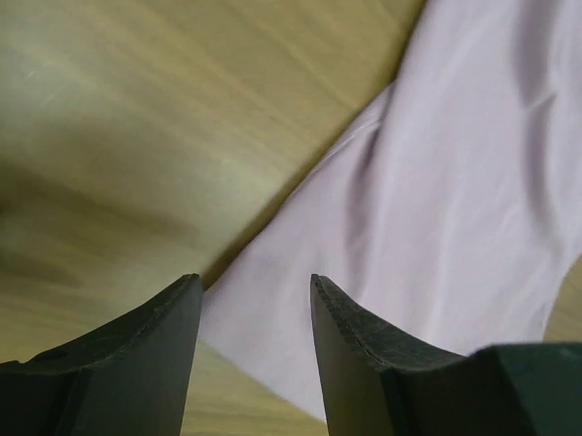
[request] In this wrist-cam shot, is the pink cloth @ <439, 211> right of the fingers?
[reply] yes
